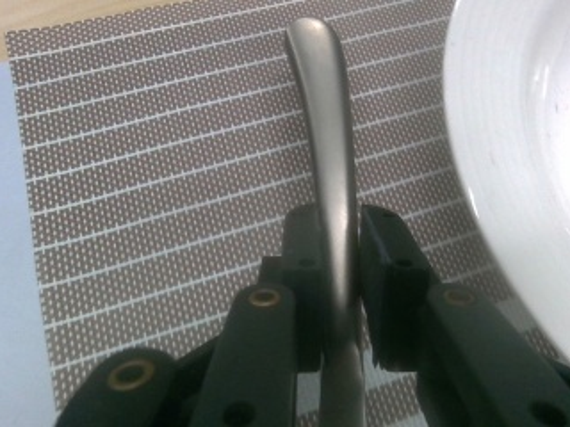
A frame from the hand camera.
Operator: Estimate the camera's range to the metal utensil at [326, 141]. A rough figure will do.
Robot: approximately 4 inches
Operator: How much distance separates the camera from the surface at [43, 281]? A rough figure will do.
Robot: approximately 5 inches
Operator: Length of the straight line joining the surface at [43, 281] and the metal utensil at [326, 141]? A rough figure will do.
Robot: approximately 4 inches
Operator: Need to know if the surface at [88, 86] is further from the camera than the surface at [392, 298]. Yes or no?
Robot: yes
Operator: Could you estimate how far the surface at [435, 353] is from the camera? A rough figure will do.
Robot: approximately 3 inches
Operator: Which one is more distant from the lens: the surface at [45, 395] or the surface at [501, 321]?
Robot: the surface at [45, 395]
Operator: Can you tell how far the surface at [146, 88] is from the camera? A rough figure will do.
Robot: approximately 6 inches
